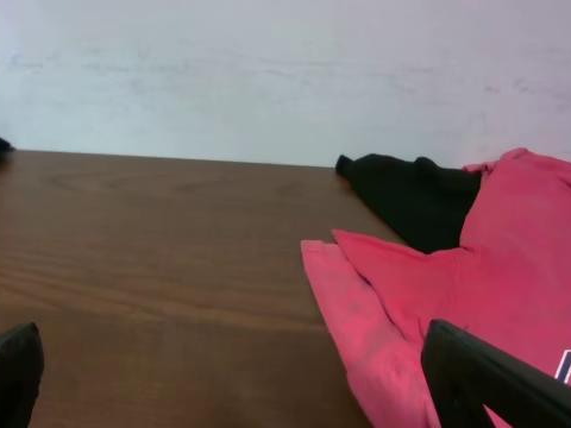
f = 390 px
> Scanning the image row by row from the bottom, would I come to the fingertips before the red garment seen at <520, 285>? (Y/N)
Y
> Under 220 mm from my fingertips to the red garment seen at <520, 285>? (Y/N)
N
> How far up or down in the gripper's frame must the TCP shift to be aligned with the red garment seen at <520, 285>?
down 128 mm
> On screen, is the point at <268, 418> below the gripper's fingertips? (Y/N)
Y
